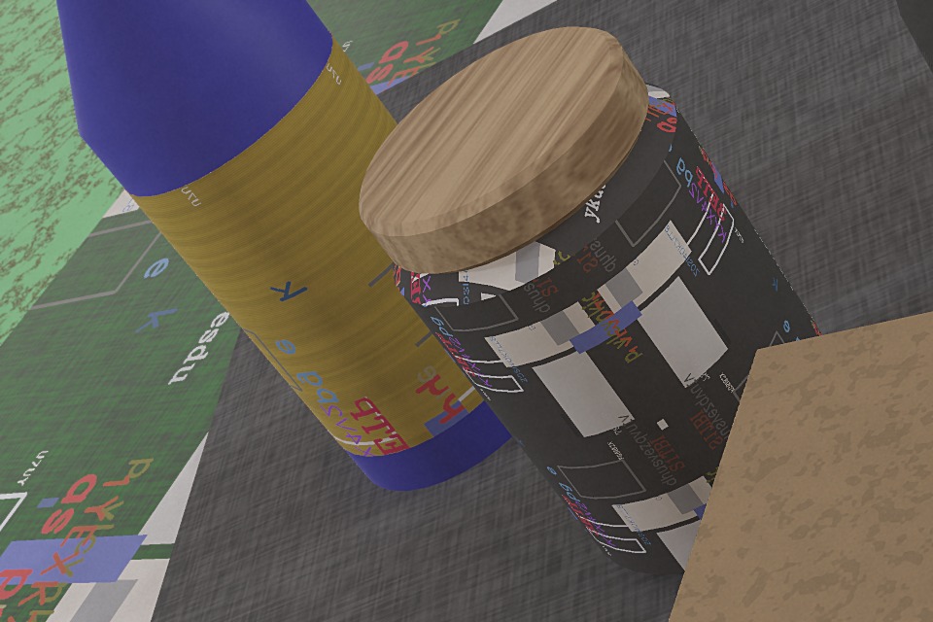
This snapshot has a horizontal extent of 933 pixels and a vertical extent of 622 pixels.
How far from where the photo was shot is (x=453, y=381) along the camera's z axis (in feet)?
1.709

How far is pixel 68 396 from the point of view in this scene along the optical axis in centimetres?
73.4

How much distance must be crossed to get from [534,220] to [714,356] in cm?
5.3

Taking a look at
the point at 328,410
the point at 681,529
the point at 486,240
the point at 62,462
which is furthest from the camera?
the point at 62,462

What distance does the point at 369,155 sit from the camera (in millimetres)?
498

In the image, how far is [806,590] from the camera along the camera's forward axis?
32.9cm

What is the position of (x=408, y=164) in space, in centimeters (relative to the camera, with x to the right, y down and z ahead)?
(-1.3, -3.2, 41.8)

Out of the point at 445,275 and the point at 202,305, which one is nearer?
the point at 445,275

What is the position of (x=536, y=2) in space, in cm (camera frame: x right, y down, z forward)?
(2.8, -12.4, 76.2)

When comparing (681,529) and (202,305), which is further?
(202,305)

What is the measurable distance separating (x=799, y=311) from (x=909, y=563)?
0.122m

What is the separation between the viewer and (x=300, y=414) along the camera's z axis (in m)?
0.613

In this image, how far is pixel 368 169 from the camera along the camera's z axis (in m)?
0.429

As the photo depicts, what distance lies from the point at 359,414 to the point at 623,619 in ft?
0.365

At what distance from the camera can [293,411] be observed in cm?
61.7

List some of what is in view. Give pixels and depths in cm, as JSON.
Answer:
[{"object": "jar", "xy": [584, 278], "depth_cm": 39.3}]

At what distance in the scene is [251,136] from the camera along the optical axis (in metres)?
0.478

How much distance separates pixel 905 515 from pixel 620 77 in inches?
4.59
